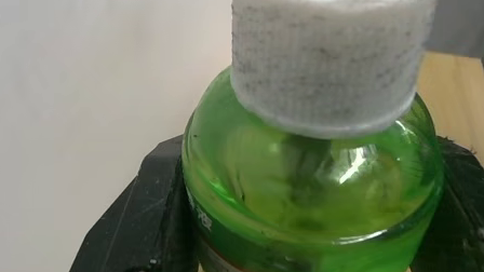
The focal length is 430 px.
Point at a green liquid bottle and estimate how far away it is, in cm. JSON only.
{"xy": [312, 225], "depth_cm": 6.0}
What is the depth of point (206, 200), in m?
0.07
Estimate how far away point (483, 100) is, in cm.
46.8
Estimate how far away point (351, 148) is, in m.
0.06
